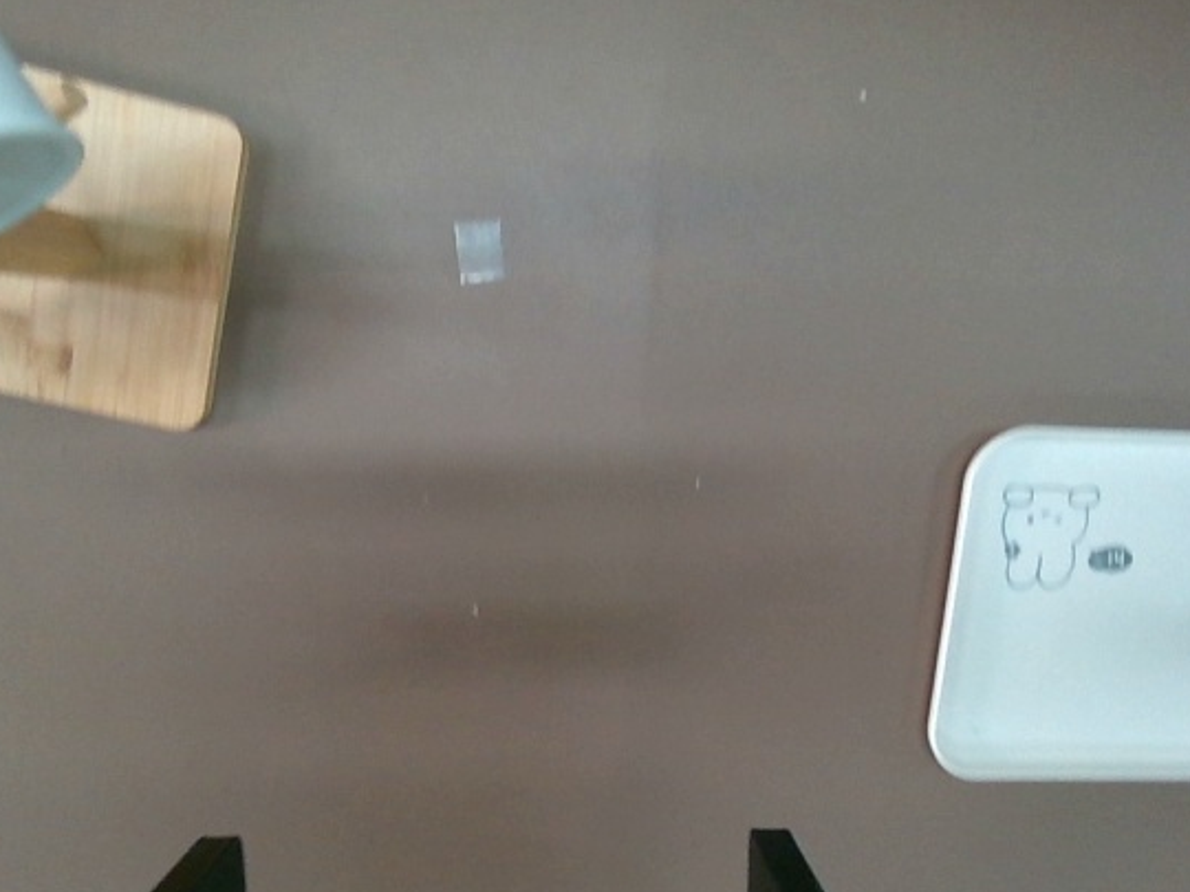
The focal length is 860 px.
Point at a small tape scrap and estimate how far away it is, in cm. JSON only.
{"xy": [479, 249], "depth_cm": 45.0}
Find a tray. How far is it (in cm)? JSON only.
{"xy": [1111, 633], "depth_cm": 52.0}
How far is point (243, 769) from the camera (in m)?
0.510
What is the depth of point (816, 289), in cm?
46.5
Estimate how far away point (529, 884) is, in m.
0.538
